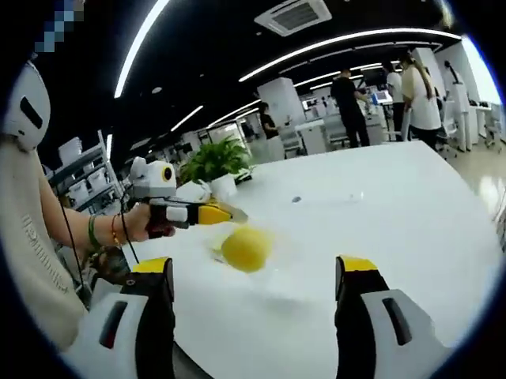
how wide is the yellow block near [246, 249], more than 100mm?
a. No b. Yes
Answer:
a
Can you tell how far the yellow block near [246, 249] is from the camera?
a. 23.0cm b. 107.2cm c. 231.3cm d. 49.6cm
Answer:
a
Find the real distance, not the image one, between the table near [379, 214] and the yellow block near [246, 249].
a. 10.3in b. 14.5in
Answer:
b
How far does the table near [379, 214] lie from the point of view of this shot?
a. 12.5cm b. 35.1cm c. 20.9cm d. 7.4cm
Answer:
b
